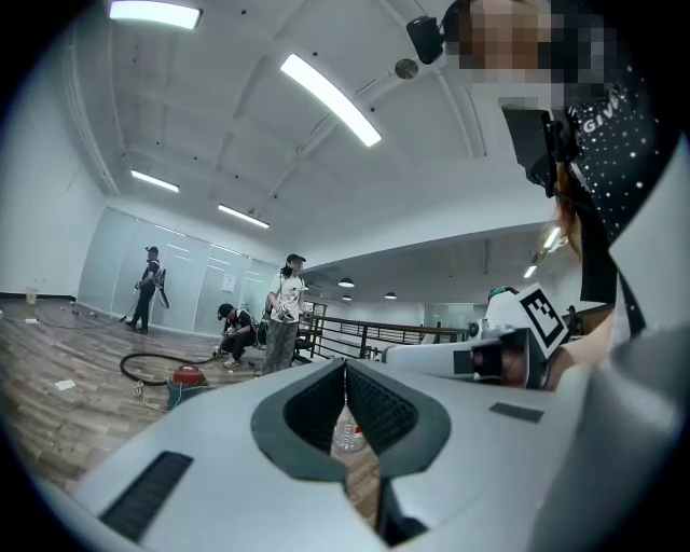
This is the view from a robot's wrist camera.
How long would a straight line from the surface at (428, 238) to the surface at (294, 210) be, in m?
roughly 3.69m
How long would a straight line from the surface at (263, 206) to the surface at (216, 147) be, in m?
roughly 2.00m
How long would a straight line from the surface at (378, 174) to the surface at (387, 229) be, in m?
roughly 1.32m
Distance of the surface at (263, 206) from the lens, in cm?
414cm, roughly.
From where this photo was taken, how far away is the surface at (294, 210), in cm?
That's 437cm.
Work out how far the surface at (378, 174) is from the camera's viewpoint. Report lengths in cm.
Close to 302cm.
